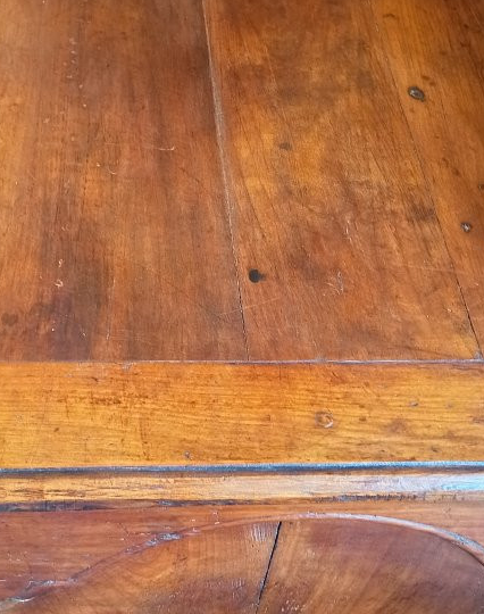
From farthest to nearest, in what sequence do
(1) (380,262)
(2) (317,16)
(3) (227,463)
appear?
(2) (317,16), (1) (380,262), (3) (227,463)

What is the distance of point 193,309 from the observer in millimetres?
590

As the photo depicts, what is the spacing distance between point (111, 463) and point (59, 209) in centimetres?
19

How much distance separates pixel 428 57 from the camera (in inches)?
31.7

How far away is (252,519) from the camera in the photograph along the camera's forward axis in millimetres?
588

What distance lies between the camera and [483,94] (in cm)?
78

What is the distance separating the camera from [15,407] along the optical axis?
1.76 ft

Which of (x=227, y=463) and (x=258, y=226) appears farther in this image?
(x=258, y=226)

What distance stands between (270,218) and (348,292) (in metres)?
0.08

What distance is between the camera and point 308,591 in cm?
69

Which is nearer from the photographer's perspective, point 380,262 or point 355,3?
point 380,262

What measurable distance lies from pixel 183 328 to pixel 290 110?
0.23 metres

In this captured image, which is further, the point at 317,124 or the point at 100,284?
the point at 317,124

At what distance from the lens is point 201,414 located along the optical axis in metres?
0.55

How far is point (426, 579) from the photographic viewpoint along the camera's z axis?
0.68 metres

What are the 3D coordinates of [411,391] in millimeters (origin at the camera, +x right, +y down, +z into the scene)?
(99, 49, 570)

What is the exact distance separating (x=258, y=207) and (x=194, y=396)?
163 mm

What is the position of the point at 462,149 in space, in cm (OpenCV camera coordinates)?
(16, -12, 73)

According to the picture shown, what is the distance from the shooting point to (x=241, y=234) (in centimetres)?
64

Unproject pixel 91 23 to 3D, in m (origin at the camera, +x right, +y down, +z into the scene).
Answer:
(-0.12, -0.23, 0.78)

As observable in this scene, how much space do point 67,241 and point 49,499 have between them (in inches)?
6.7

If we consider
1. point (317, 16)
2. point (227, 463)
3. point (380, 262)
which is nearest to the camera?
point (227, 463)

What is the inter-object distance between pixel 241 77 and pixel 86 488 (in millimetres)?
367
